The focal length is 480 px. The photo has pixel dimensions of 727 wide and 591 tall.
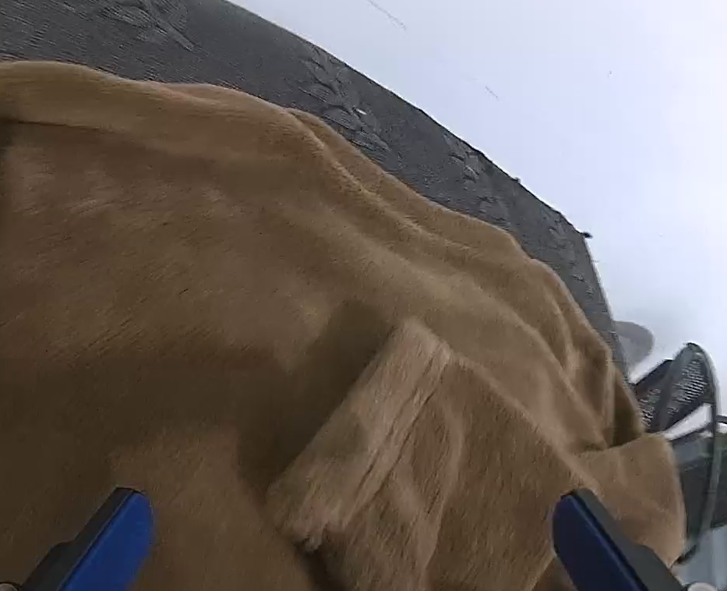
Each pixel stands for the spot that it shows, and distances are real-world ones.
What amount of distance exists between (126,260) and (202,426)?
0.059m

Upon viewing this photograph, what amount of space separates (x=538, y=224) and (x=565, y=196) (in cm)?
10.4

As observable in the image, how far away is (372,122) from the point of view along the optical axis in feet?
1.055

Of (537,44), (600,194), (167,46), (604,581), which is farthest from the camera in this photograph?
(600,194)

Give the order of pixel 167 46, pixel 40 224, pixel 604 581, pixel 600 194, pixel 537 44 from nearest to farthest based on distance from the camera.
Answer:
1. pixel 604 581
2. pixel 40 224
3. pixel 167 46
4. pixel 537 44
5. pixel 600 194

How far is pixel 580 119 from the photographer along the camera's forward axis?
426 mm

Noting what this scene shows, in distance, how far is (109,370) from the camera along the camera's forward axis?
123mm

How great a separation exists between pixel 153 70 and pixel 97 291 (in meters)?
0.142

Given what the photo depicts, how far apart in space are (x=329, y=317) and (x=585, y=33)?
0.344m

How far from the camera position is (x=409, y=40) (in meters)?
0.347

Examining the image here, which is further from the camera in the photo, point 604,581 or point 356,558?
point 356,558

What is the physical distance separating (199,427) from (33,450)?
5.1 cm

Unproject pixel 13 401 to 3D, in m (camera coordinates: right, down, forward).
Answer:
(-0.093, 0.025, 0.101)

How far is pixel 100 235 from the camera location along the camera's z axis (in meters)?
0.141

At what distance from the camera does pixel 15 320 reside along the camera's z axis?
111 millimetres

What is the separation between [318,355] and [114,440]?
8.1cm

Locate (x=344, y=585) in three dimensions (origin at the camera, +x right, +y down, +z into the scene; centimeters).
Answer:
(-0.6, 8.6, 12.4)

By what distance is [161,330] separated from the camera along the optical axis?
0.456 feet

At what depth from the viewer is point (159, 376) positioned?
0.435 ft

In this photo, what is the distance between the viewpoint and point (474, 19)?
32.9cm

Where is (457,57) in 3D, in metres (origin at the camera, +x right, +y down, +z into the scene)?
(0.077, -0.200, 0.360)

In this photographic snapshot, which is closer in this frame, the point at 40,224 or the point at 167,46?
the point at 40,224

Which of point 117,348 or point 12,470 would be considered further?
point 117,348
